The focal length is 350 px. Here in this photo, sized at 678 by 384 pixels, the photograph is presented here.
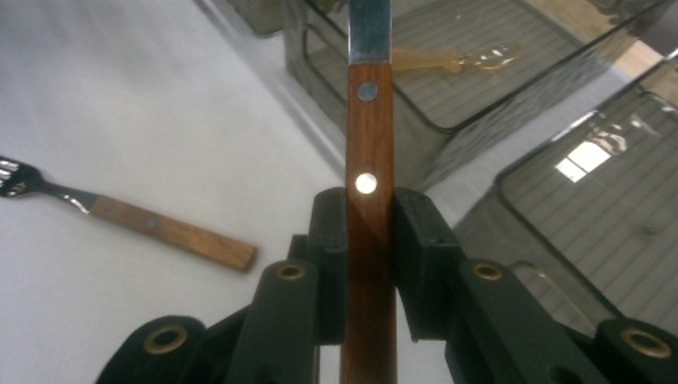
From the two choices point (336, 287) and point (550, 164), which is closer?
point (336, 287)

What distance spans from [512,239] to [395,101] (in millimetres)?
85

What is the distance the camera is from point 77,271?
0.633ft

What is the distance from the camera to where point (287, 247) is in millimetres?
210

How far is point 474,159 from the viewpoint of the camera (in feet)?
0.825

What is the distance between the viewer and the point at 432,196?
0.235m

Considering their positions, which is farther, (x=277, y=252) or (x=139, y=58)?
(x=139, y=58)

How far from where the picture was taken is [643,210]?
9.49 inches

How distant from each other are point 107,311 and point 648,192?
0.359 m

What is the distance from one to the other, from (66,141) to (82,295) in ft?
0.356

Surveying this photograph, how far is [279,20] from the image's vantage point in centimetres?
28.6

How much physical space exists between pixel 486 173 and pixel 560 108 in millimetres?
101

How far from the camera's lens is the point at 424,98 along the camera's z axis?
27.3 centimetres

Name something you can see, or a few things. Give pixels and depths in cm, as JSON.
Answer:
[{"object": "pale spoon", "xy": [448, 56], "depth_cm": 28.1}]

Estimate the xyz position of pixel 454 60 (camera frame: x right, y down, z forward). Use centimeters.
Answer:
(9.5, -10.7, 28.2)

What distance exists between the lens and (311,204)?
0.225 meters

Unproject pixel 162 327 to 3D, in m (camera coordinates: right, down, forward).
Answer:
(-0.030, 0.023, 0.058)

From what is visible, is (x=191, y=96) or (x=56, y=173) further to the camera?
(x=191, y=96)
